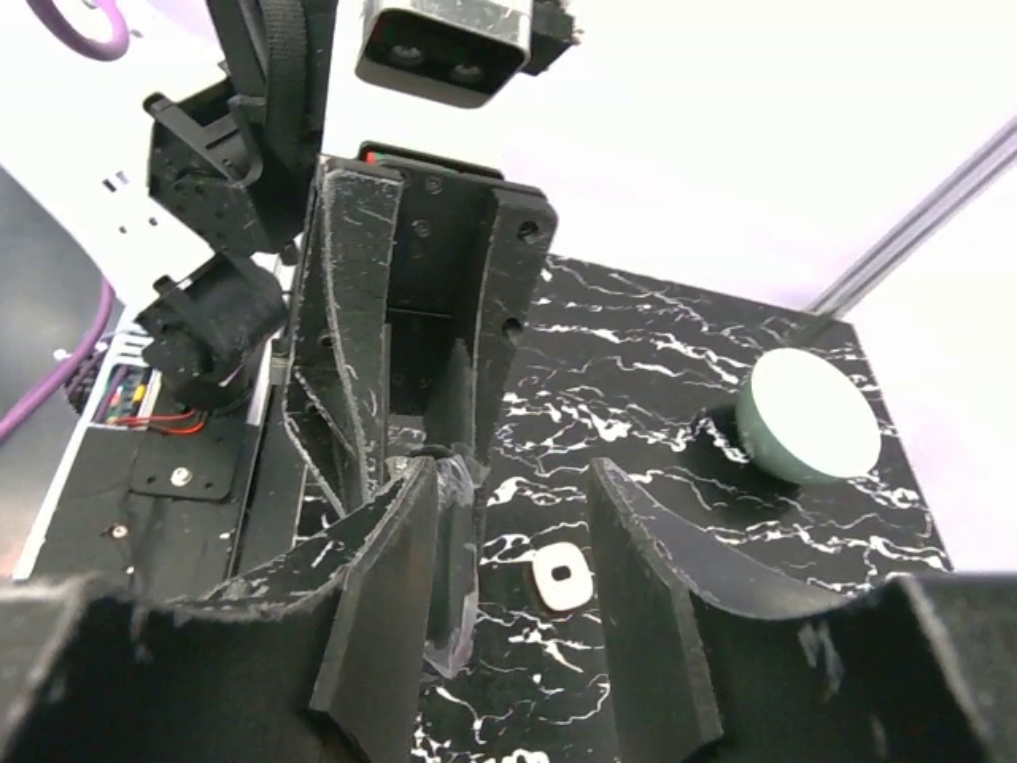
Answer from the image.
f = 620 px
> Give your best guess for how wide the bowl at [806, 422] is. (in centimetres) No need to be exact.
15cm
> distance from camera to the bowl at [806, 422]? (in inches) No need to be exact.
26in
